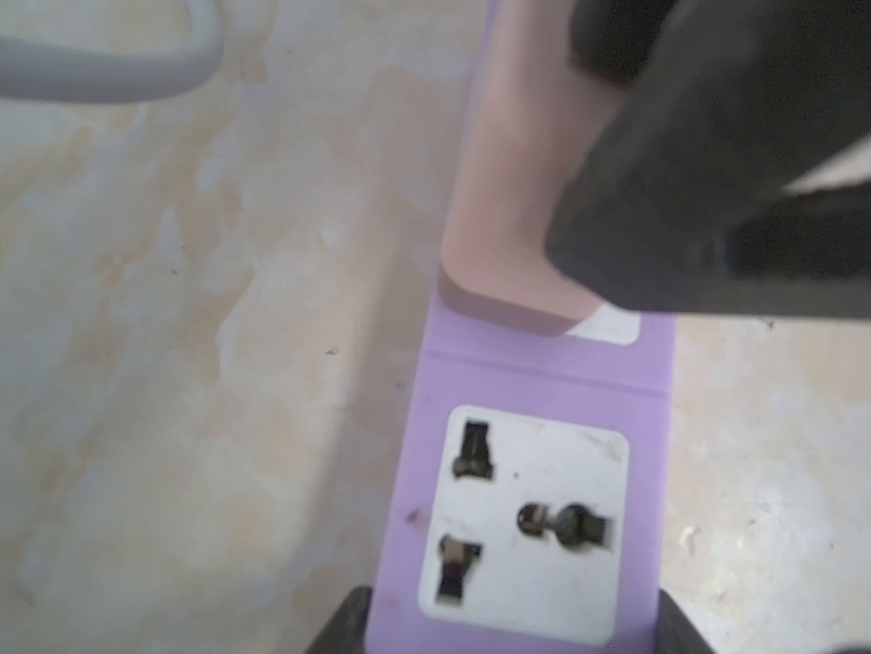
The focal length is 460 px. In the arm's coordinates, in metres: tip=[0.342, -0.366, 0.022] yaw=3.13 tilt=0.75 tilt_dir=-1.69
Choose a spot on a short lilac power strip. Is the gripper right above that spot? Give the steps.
Short lilac power strip: at (512, 624)
Where the gripper would land: (486, 584)
Offset right in the picture ≈ 0.001 m
Offset up in the picture ≈ 0.000 m
Picture right, in the arm's axes = (cos(yaw), sin(yaw)) = (cos(3.13), sin(3.13)) = (-1.000, 0.012)
Picture up, in the arm's axes = (-sin(yaw), cos(yaw)) = (-0.012, -1.000)
Move = offset right · picture right + offset up · picture up = 0.001 · (-1.000, 0.012) + 0.000 · (-0.012, -1.000) = (-0.001, 0.000) m
New position = tip + move = (0.342, -0.366) + (-0.001, 0.000) = (0.341, -0.366) m
Distance to move = √((-0.001)² + 0.000²) = 0.001 m
Lined up (within 0.02 m)? 0.001 < 0.02, so yes
